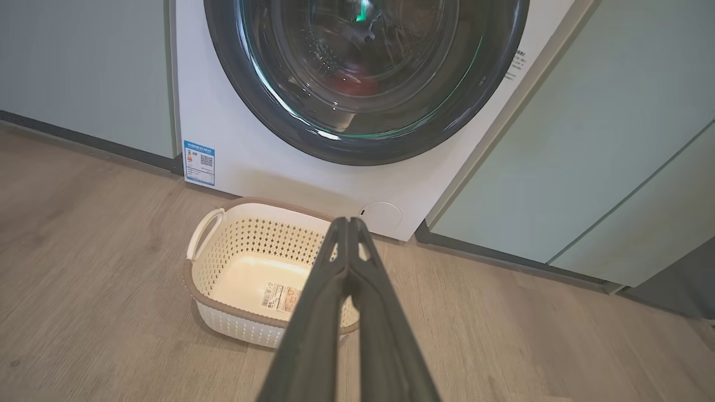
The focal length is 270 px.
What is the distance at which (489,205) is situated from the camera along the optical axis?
2.230ft

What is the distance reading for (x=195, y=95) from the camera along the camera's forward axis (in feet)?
1.752

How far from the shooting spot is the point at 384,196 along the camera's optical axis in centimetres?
66.7

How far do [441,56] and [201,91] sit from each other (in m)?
0.451

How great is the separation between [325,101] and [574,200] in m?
0.647

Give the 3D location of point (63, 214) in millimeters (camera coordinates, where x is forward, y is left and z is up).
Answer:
(551, 616, -43)

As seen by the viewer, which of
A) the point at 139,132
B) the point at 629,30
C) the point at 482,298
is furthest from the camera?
the point at 482,298

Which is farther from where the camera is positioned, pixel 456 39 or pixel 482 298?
pixel 482 298

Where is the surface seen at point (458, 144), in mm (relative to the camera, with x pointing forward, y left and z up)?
(565, -213, 102)

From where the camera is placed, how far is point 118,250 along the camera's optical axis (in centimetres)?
52.9

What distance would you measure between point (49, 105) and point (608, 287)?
172.4 centimetres

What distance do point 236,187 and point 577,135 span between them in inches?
30.48

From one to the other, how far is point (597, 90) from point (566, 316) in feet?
2.235

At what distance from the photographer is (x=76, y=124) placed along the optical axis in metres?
0.595

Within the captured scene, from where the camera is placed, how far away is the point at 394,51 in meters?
0.471

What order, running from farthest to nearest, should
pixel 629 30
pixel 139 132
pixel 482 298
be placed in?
pixel 482 298, pixel 139 132, pixel 629 30

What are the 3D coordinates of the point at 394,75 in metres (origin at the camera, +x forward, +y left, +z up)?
(0.493, -0.070, 0.215)

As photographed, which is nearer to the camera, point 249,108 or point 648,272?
point 249,108

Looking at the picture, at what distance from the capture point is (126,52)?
0.491 metres

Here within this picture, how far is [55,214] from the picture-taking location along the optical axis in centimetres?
54.5

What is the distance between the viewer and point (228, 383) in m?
0.422

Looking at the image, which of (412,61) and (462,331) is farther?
(462,331)

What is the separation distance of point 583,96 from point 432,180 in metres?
0.323
